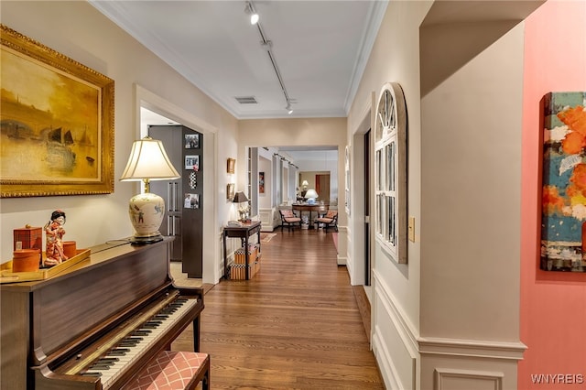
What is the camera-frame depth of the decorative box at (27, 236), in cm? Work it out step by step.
Opposite edges: (13, 237), (42, 237)
Real size parallel to the image plane ≈ 13.3 cm
Size in pixels = 42 - 13 = 29 px
Focal length ≈ 280 px
Distance from the camera = focal length · real size / size in pixels = 280 · 13.3 / 29 = 128.4 cm
